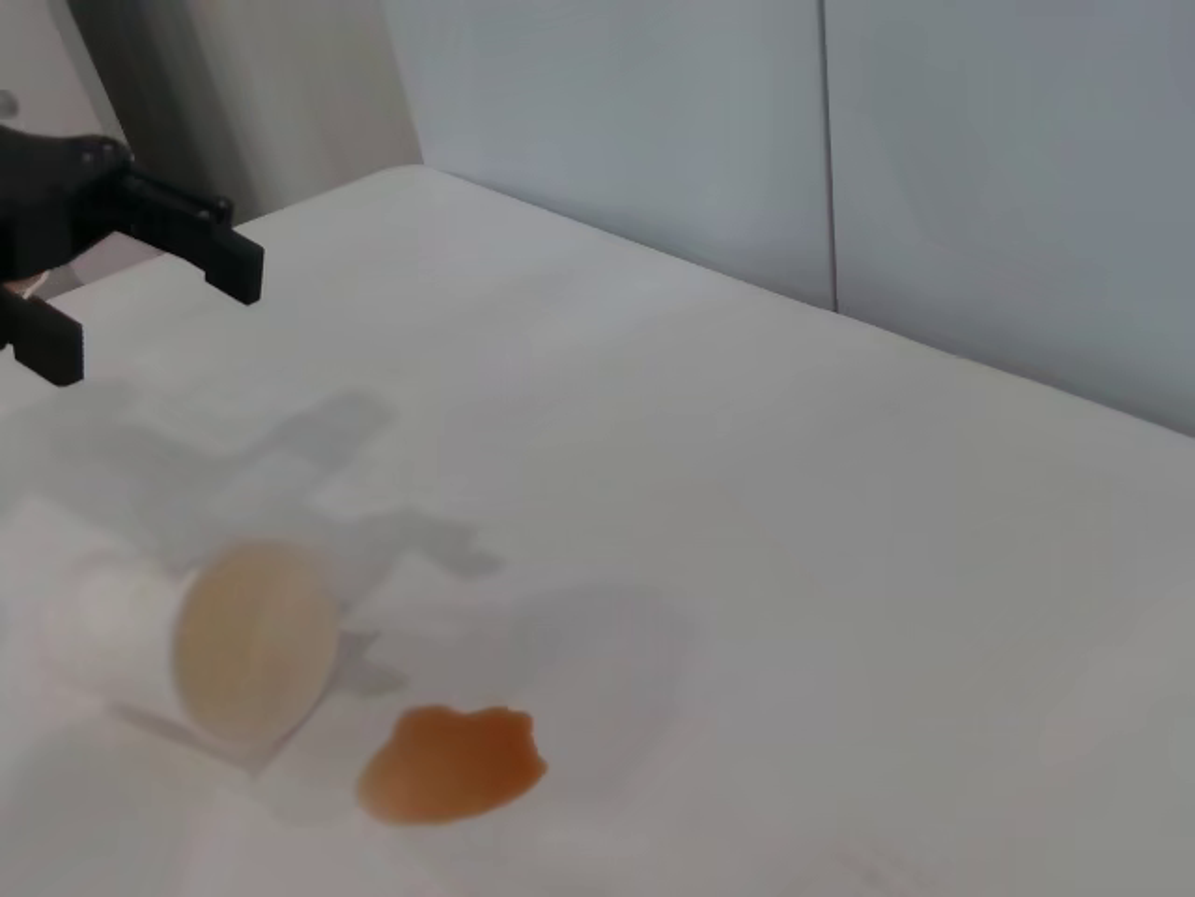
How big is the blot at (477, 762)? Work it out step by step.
Real size ≈ 5.9 cm
Edges: (367, 769), (542, 759)
Size in the image = √((542 − 367)² + (769 − 759)²) = 175 px
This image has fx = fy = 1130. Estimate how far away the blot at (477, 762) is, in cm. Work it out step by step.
Distance from the camera = focal length × real size / size in the image = 1130 × 5.9 / 175 = 38.1 cm
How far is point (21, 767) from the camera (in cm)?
40.0
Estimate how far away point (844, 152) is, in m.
0.542
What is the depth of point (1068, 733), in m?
0.346
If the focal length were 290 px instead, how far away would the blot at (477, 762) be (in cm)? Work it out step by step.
Distance from the camera = focal length × real size / size in the image = 290 × 5.9 / 175 = 9.8 cm
